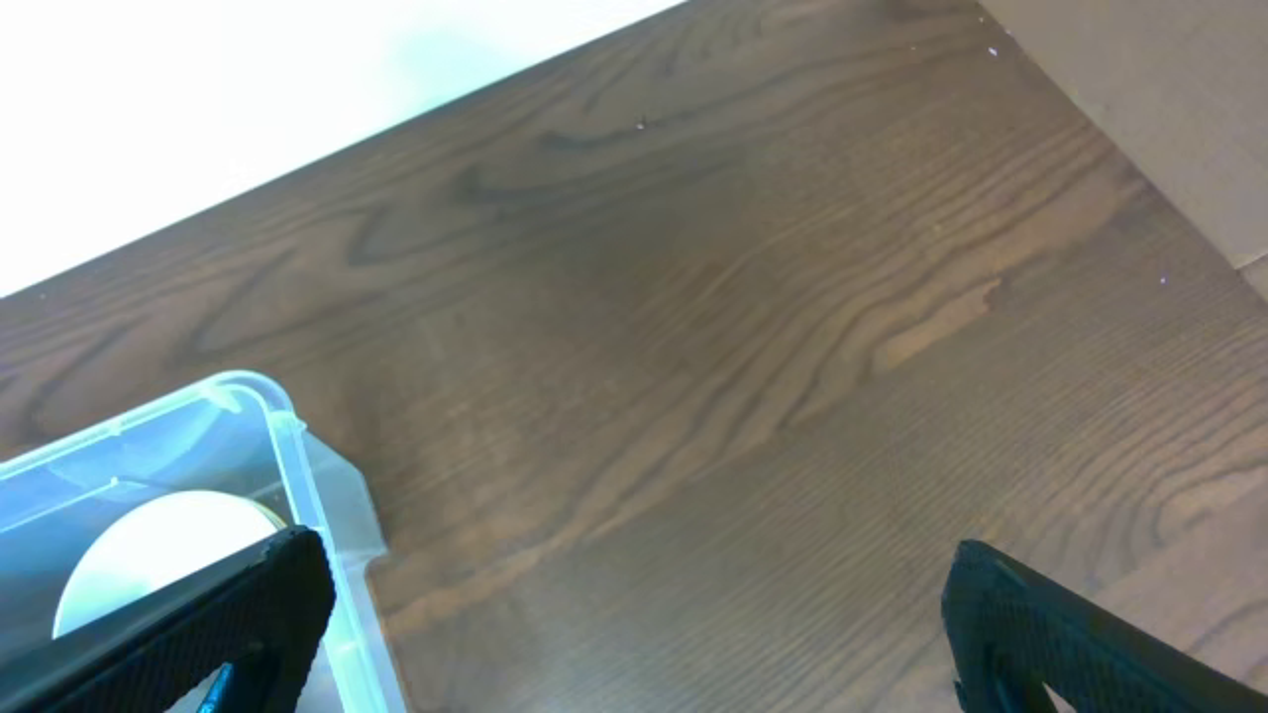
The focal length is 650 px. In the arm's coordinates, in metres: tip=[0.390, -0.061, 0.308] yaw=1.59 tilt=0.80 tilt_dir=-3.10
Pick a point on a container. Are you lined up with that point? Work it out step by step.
Container: at (218, 438)
Spot straight below the gripper: (642, 599)
Gap right in the picture ≈ -0.214 m
Gap up in the picture ≈ 0.073 m
Picture right, in the arm's axes = (cos(yaw), sin(yaw)) = (cos(1.59), sin(1.59)) = (-0.019, 1.000)
Picture up, in the arm's axes = (-sin(yaw), cos(yaw)) = (-1.000, -0.019)
Move = gap right × picture right + gap up × picture up = -0.214 × (-0.019, 1.000) + 0.073 × (-1.000, -0.019) = (-0.069, -0.215) m
New position = tip + move = (0.390, -0.061) + (-0.069, -0.215) = (0.321, -0.276) m
Length of the move = √((-0.069)² + (-0.215)²) = 0.226 m
Lined up (within 0.02 m)? 0.226 ≥ 0.02, so no
